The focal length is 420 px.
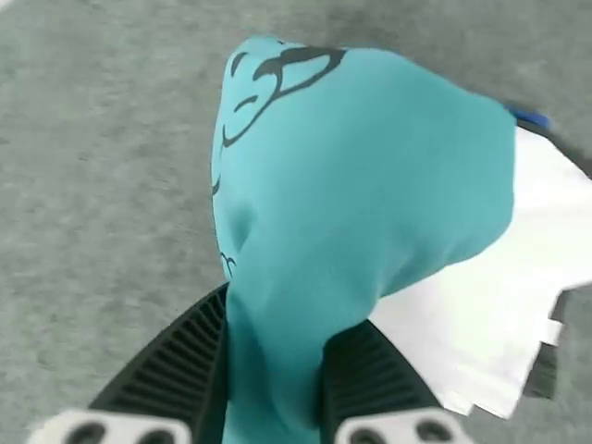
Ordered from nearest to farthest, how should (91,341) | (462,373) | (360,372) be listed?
(360,372) → (462,373) → (91,341)

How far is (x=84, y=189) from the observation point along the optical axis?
0.316 meters

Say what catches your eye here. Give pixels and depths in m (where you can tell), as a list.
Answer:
- folded white shirt [472, 324]: 0.227 m
- teal shirt [370, 185]

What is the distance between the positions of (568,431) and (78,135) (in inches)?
16.13

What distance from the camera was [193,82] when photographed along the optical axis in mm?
320

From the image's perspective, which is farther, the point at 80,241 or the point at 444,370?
the point at 80,241

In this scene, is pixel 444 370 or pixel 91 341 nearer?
pixel 444 370

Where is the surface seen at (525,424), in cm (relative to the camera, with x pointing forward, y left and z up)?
(28.2, -14.9, -13.6)

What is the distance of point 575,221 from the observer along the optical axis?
0.742 ft

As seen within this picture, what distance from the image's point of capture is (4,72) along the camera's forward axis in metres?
0.330

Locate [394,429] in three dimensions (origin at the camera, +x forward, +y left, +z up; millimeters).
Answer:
(74, -16, -36)

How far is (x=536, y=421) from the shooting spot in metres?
0.281

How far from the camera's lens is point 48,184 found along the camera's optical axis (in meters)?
0.318

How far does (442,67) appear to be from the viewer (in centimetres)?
31.0

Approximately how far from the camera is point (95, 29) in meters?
0.329

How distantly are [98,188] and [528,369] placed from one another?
30.8 centimetres

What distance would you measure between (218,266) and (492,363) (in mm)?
186

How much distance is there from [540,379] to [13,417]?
35.6cm
